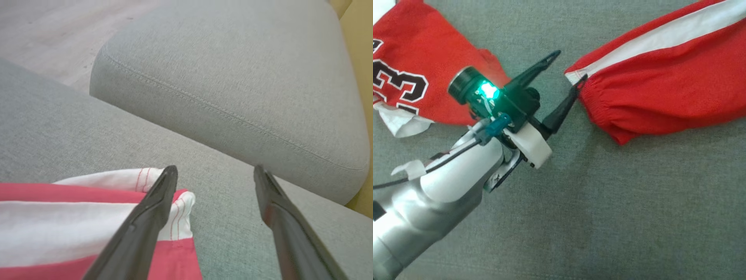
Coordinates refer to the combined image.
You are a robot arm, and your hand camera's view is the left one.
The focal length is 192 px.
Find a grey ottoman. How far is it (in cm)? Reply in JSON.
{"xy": [236, 77], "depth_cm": 32.9}
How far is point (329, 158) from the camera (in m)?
0.32
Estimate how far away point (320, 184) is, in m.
0.34
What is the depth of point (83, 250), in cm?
11.1
